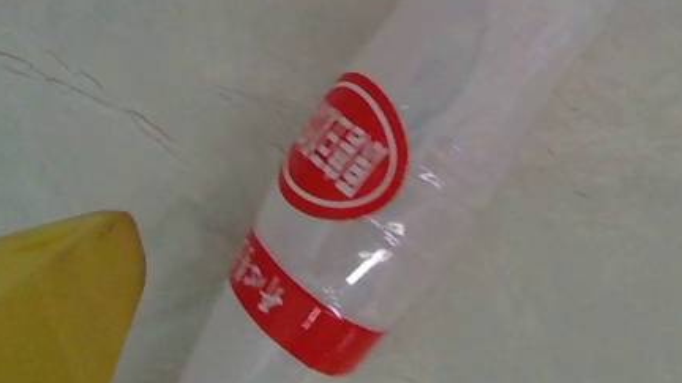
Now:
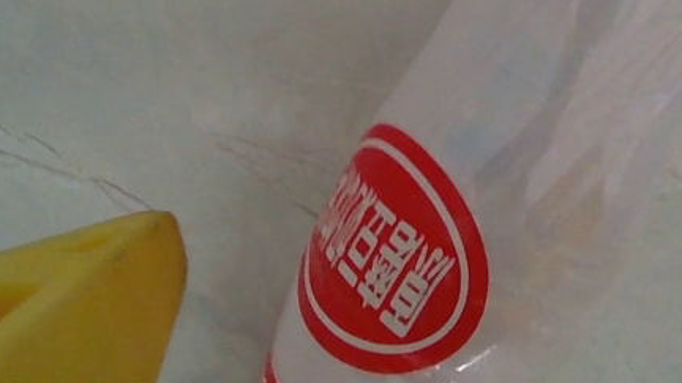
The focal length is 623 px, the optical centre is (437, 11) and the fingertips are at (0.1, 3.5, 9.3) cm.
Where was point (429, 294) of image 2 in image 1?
[370, 170]
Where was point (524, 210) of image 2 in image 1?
[435, 133]
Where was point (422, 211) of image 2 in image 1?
[370, 121]
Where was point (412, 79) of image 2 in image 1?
[370, 47]
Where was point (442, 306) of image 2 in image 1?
[378, 176]
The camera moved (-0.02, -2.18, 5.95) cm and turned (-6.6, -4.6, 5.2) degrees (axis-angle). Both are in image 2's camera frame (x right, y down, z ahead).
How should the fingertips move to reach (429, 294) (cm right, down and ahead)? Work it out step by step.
In image 1: (370, 170)
Lens distortion: small
Corrected for the turn = (370, 170) rotated by (6.6, 4.6, -5.2) degrees = (432, 98)
Disparity in y = 98 − 294 = -196 px
Pixels from centre = 98 − 11 = 87 px
Depth = (focal length × move down − pixels from centre × move ahead) / disparity = (623 × (-2.18) − 87 × 5.95) / (-196) = (-1358.14 − 517.65) / (-196) = -1875.79 / (-196) = 9.6 cm
Right of the camera = (x − centre x) × depth / focal length = (429 − 437) × 9.6 / 623 = -0.1 cm
Down from the camera = (y − centre y) × depth / focal length = (294 − 11) × 9.6 / 623 = 4.4 cm
Offset = (right, down, depth) − fingertips = (-0.1, 4.4, 9.6) − (0.1, 3.5, 9.3) = (-0.2, 0.9, 0.3) cm
Between the fingers? yes
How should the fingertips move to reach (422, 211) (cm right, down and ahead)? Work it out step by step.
In image 1: (370, 121)
Lens distortion: small
Corrected for the turn = (370, 121) rotated by (6.6, 4.6, -5.2) degrees = (428, 51)
Disparity in y = 51 − 211 = -160 px
Pixels from centre = 51 − 11 = 40 px
Depth = (focal length × move down − pixels from centre × move ahead) / disparity = (623 × (-2.18) − 40 × 5.95) / (-160) = (-1358.14 − 238) / (-160) = -1596.14 / (-160) = 10.0 cm
Right of the camera = (x − centre x) × depth / focal length = (422 − 437) × 10.0 / 623 = -0.2 cm
Down from the camera = (y − centre y) × depth / focal length = (211 − 11) × 10.0 / 623 = 3.2 cm
Offset = (right, down, depth) − fingertips = (-0.2, 3.2, 10.0) − (0.1, 3.5, 9.3) = (-0.3, -0.3, 0.7) cm
Between the fingers? maybe
